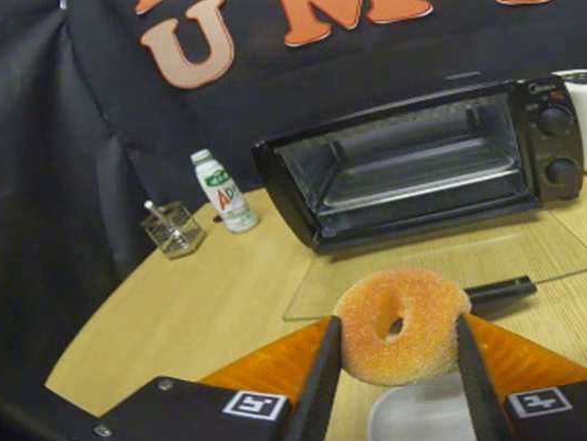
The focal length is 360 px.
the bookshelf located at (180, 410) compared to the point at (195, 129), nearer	no bookshelf in view
